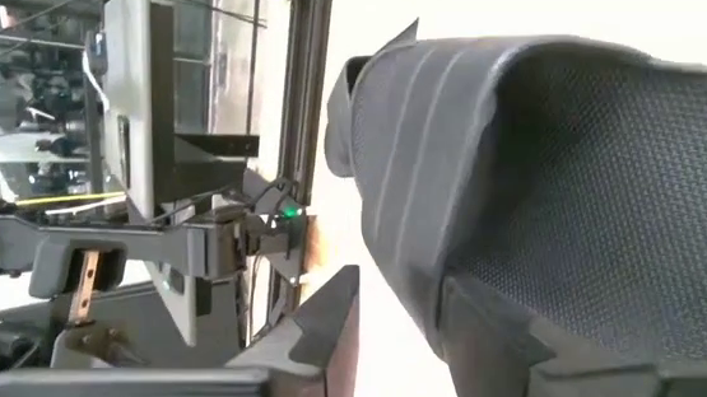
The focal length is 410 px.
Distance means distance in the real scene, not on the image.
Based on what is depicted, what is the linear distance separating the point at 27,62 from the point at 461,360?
12.391ft

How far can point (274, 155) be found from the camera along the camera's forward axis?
650 millimetres

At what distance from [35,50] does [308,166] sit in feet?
11.007

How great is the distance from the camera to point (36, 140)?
2970mm

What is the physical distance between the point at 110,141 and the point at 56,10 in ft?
1.125

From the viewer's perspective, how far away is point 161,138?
830mm

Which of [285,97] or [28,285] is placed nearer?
[28,285]

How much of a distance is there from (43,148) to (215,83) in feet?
4.299

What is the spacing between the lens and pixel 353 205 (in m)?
0.496

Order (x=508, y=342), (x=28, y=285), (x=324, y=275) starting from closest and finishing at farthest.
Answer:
(x=508, y=342) → (x=28, y=285) → (x=324, y=275)

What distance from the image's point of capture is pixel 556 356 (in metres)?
0.059

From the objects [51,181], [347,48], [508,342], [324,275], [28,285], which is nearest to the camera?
[508,342]

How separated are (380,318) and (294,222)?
199 millimetres

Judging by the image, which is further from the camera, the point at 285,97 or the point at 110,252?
the point at 285,97

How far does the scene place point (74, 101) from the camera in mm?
3080

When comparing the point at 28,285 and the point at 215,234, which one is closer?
the point at 28,285

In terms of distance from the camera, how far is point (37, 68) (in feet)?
9.697

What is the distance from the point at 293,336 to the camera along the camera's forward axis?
2.61 inches

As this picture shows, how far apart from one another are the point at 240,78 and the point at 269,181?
258.7 centimetres

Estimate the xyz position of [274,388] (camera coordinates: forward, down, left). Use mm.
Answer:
(36, 17, 7)

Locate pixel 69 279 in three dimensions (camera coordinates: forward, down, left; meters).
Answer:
(0.269, 0.053, 0.185)

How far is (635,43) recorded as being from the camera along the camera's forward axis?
0.806ft

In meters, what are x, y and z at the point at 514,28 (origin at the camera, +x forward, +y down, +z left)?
(0.307, -0.127, -0.120)
